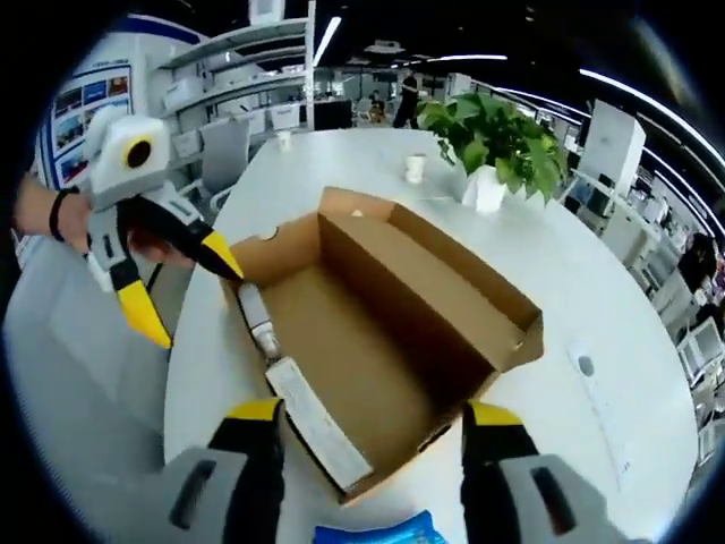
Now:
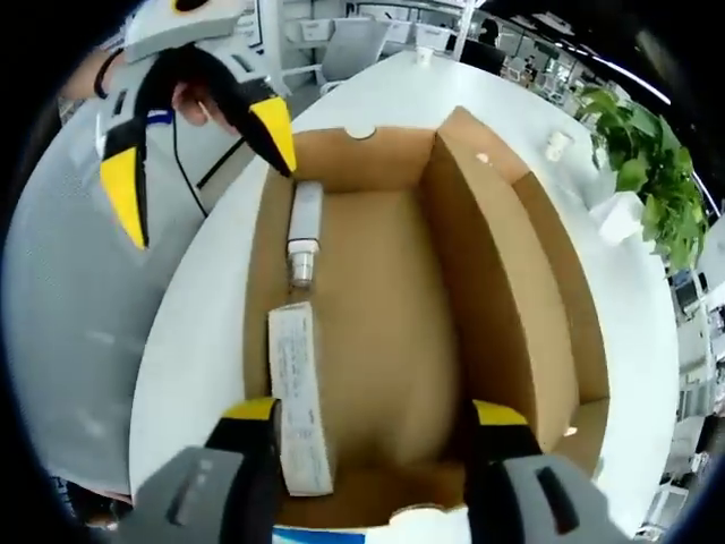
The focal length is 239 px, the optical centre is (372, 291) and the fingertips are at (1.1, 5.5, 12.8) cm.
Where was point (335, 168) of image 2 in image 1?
[263, 266]
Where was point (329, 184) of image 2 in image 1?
[261, 281]
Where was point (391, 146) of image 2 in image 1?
[293, 236]
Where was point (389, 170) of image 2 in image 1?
[298, 253]
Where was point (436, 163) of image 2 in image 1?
[327, 235]
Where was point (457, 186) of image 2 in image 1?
[348, 245]
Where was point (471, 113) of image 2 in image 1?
[337, 187]
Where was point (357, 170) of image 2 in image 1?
[278, 262]
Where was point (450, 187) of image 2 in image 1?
[343, 247]
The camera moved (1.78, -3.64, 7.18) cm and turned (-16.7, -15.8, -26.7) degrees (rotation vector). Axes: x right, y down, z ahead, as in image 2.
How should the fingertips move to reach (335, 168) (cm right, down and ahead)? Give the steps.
Same point in image 1: (263, 266)
Lens distortion: too large to triangulate
Depth ≈ 22.4 cm
Right of the camera ≈ -3.9 cm
Down from the camera ≈ -12.9 cm
From the fingertips = (right, down, depth) - fingertips = (-3.9, -12.9, 22.4) - (1.1, 5.5, 12.8) = (-5.0, -18.4, 9.6) cm
Between the fingers? no
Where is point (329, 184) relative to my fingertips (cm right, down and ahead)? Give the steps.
Same point in image 1: (261, 281)
Lens distortion: too large to triangulate
Depth ≈ 24.3 cm
Right of the camera ≈ -4.9 cm
Down from the camera ≈ -12.0 cm
From the fingertips = (right, down, depth) - fingertips = (-4.9, -12.0, 24.3) - (1.1, 5.5, 12.8) = (-6.0, -17.5, 11.5) cm
Between the fingers? no
